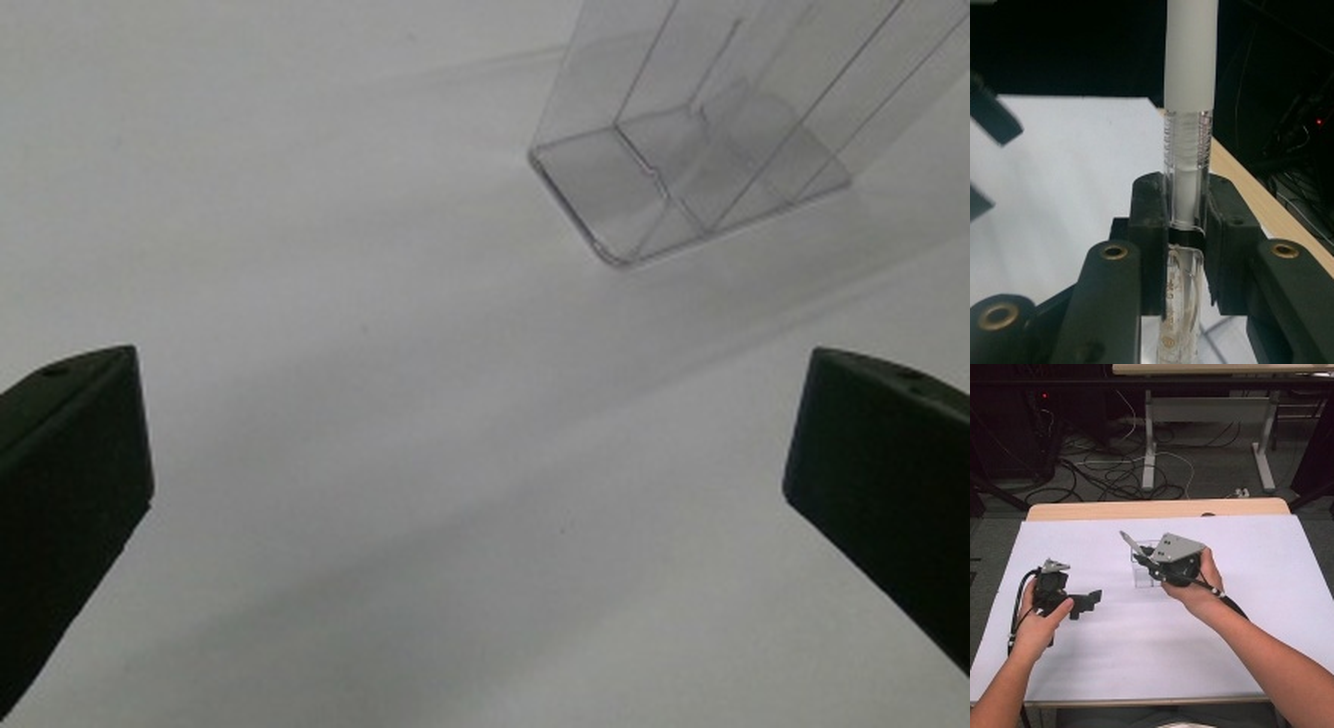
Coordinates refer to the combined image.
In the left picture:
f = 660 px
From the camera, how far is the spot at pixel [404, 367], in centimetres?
Depth: 19.0 centimetres.
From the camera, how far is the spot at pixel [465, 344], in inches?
Looks like 7.8 inches.
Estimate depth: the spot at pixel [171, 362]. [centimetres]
Around 17.4 centimetres.
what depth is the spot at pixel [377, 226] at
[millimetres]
213 millimetres.
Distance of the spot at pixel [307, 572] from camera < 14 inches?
yes
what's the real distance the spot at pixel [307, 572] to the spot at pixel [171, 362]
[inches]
Roughly 2.7 inches in a straight line.
